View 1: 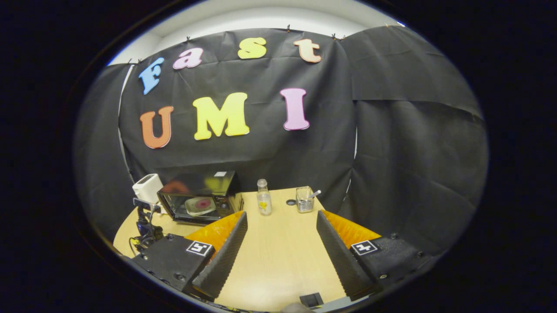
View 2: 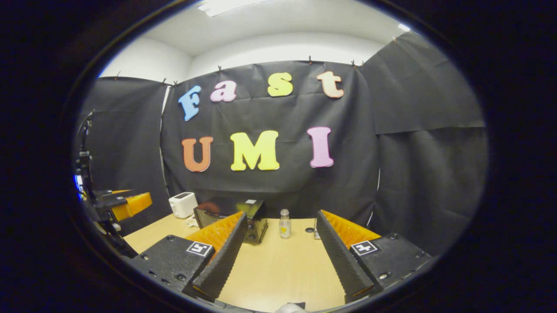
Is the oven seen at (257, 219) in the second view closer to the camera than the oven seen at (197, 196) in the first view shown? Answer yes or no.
no

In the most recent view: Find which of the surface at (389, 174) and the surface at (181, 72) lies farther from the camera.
the surface at (181, 72)

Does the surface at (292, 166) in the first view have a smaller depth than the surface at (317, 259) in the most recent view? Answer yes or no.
no

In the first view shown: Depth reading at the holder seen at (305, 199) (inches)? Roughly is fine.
22 inches

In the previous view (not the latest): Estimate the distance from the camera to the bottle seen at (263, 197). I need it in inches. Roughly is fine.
21 inches

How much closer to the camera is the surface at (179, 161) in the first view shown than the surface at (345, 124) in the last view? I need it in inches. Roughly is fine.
6 inches

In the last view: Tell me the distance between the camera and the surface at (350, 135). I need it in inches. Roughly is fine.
33 inches

